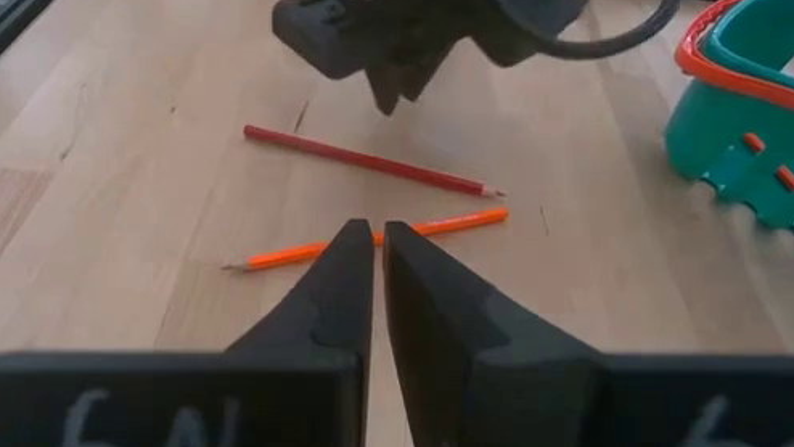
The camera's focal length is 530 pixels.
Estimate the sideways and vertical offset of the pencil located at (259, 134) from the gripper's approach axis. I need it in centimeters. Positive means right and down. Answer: (-6, +5)
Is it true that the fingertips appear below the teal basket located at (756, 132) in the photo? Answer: yes
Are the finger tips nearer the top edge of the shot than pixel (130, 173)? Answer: no
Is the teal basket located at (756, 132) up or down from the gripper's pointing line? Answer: down
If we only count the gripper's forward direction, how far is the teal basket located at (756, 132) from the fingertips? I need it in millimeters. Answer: 203
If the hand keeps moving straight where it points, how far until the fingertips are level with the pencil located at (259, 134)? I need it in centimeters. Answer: 24
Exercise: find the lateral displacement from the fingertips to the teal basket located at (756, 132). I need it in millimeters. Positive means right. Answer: +243
